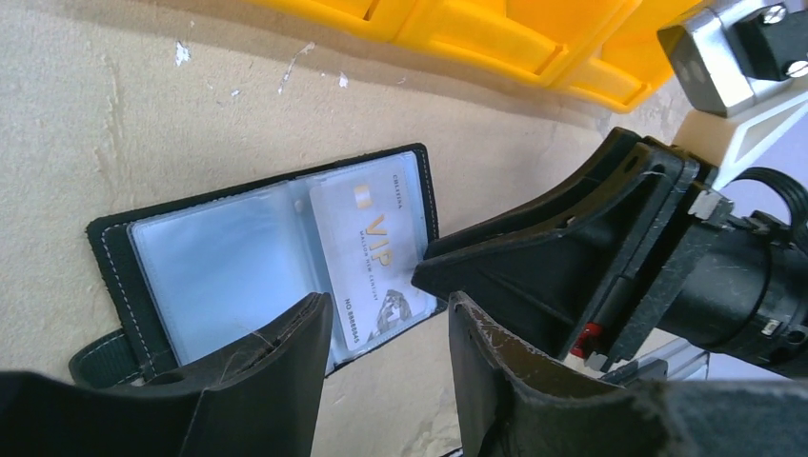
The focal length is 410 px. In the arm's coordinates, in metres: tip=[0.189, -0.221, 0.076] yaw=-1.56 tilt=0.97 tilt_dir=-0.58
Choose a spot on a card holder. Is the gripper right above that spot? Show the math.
Card holder: at (113, 257)
Where the gripper would land: (314, 277)
Error right in the picture ≈ -0.077 m
Error up in the picture ≈ 0.016 m
Picture right, in the arm's axes = (cos(yaw), sin(yaw)) = (cos(-1.56), sin(-1.56)) = (0.011, -1.000)
Picture up, in the arm's axes = (-sin(yaw), cos(yaw)) = (1.000, 0.011)
Move = error right * picture right + error up * picture up = -0.077 * (0.011, -1.000) + 0.016 * (1.000, 0.011) = (0.015, 0.077) m
New position = tip + move = (0.189, -0.221) + (0.015, 0.077) = (0.204, -0.144) m
Length of the move = sqrt(0.015^2 + 0.077^2) = 0.078 m
Lined up (within 0.02 m)? 0.078 >= 0.02, so no
